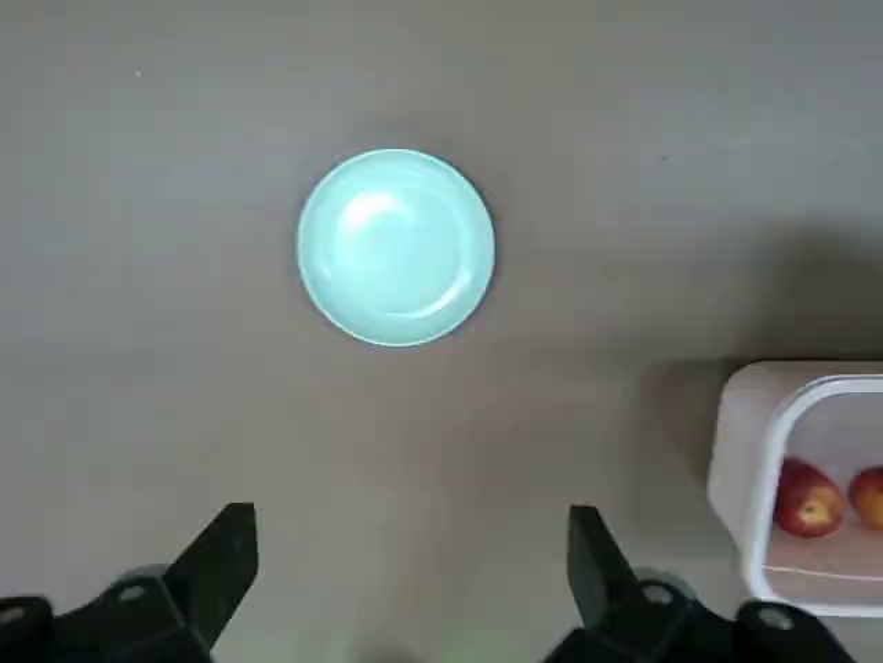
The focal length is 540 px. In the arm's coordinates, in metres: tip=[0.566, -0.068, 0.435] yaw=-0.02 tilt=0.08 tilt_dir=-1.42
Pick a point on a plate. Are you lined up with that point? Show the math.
Plate: at (396, 245)
Going straight down, the gripper lands at: (436, 304)
Error right in the image: about -0.041 m
Error up in the image: about 0.061 m
Image right, in the arm's axes = (cos(yaw), sin(yaw)) = (cos(-0.02), sin(-0.02)) = (1.000, -0.020)
Image up, in the arm's axes = (-sin(yaw), cos(yaw)) = (0.020, 1.000)
Move = error right * image right + error up * image up = -0.041 * (1.000, -0.020) + 0.061 * (0.020, 1.000) = (-0.040, 0.062) m
Target = tip + move = (0.566, -0.068) + (-0.040, 0.062) = (0.526, -0.006) m
Distance to move = sqrt((-0.040)^2 + 0.062^2) = 0.074 m
Lined up (within 0.02 m)? 0.074 >= 0.02, so no
